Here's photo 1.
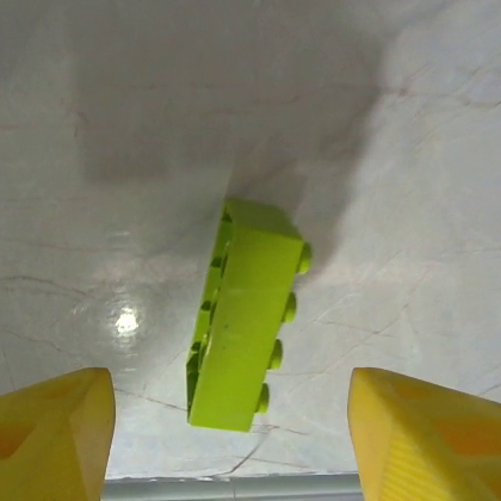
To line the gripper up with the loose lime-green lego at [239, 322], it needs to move 3 mm right.
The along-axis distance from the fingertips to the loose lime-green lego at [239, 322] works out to 35 mm.
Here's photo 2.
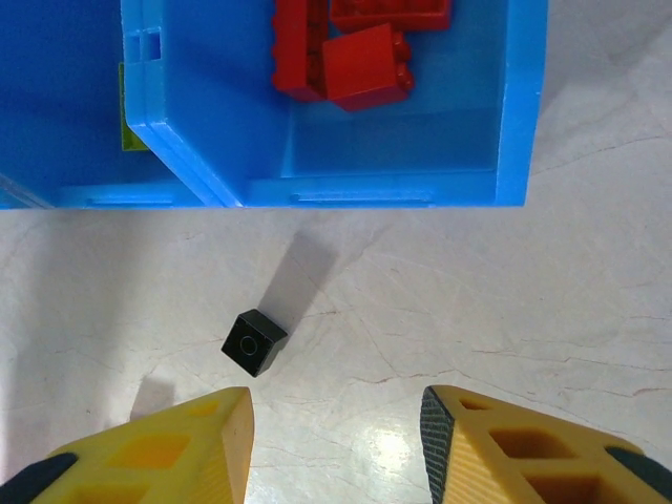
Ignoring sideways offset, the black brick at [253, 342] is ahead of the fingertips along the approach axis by 150 mm.
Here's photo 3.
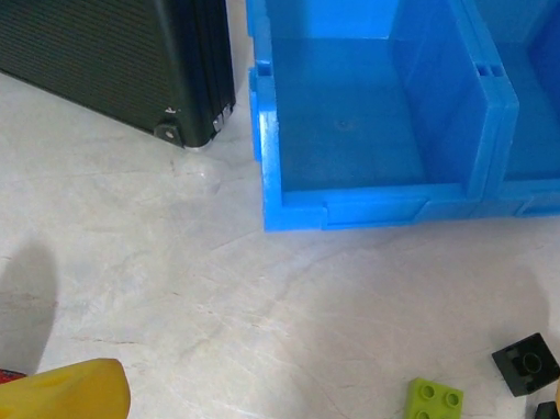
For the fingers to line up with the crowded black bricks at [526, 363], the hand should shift 125 mm right.
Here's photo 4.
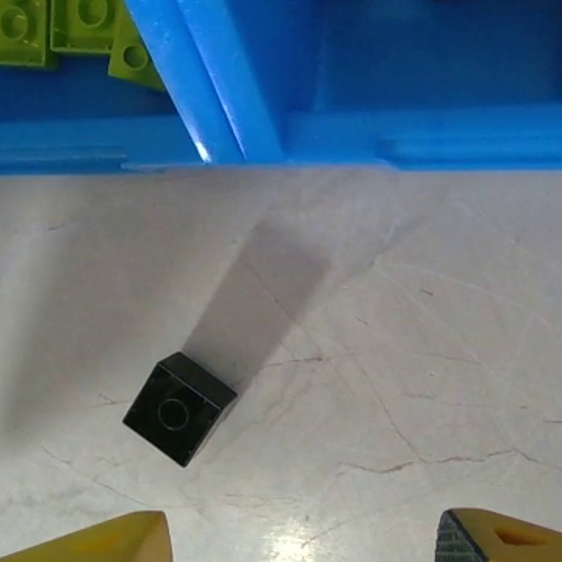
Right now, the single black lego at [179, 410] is 155 mm from the gripper tips.
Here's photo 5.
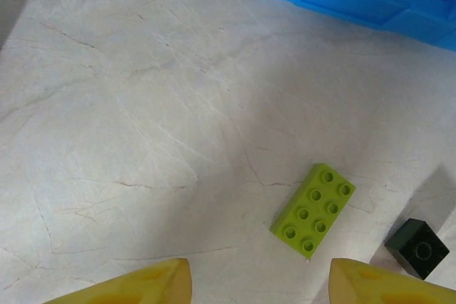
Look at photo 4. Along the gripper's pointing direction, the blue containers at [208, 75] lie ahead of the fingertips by 93 mm.
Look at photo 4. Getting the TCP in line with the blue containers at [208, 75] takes 23 mm left and 58 mm up.
